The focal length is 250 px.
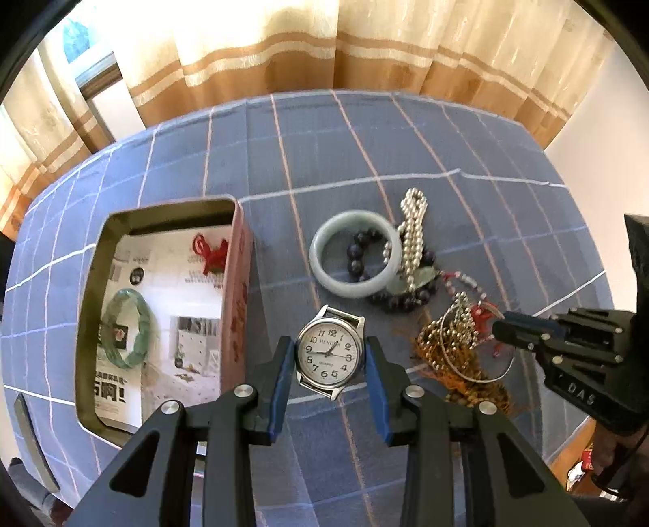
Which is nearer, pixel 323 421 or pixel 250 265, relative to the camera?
pixel 323 421

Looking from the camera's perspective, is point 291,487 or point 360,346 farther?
point 291,487

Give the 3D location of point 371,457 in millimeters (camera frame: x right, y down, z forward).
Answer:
(34, 137, 154)

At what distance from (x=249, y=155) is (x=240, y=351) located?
0.208 m

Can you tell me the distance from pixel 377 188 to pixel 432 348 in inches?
6.31

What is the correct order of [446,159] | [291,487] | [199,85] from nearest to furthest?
1. [291,487]
2. [446,159]
3. [199,85]

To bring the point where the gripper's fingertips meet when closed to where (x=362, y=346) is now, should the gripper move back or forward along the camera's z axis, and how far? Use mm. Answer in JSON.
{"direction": "back", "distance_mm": 20}

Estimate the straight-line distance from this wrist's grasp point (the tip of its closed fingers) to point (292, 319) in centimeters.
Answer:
6.4

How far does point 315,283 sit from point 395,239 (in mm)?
72

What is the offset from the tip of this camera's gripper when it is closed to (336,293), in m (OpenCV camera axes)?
(0.007, -0.024, 0.056)

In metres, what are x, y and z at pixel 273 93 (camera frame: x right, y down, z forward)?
(-0.152, -0.526, 0.551)

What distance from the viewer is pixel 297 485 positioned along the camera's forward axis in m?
0.142

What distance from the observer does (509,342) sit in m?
0.144

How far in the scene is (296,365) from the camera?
11.5 centimetres

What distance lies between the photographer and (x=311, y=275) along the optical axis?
20.2cm

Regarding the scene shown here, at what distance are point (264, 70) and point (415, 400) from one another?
707 millimetres

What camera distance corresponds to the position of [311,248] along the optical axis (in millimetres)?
199

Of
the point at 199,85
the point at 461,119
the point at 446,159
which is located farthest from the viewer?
the point at 199,85

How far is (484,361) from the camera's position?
181 mm

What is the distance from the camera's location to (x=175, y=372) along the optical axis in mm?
166

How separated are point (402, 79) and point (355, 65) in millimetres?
145

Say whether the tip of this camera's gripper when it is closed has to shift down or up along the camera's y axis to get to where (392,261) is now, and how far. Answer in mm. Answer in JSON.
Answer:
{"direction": "up", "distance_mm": 48}

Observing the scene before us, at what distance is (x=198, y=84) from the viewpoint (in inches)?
15.54

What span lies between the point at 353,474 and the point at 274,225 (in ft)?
0.723

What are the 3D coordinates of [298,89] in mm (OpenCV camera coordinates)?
(-85, -558, 577)

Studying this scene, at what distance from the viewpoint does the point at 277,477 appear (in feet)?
0.470

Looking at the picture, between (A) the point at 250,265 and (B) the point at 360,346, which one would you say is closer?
(B) the point at 360,346
